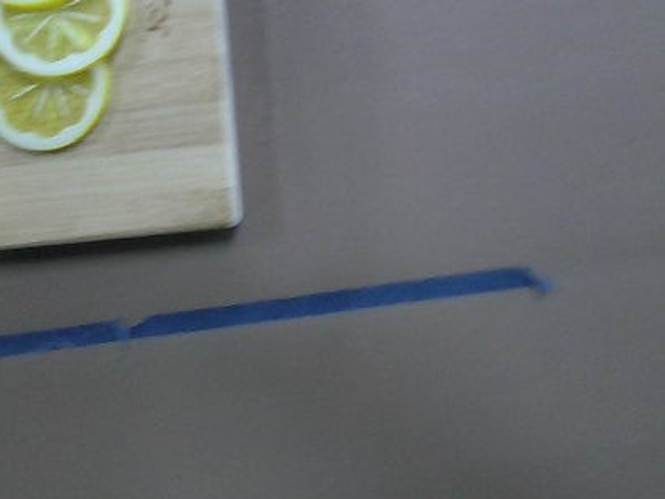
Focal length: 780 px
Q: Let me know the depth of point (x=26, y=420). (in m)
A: Maybe 0.363m.
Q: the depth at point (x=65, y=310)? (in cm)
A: Around 35.9cm.
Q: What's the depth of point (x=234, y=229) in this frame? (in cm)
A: I'd estimate 35.3cm.
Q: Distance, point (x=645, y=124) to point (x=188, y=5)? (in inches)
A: Approximately 8.1in.
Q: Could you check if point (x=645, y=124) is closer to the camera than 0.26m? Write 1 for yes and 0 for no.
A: 0
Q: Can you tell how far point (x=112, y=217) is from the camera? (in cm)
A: About 33.9cm from the camera.
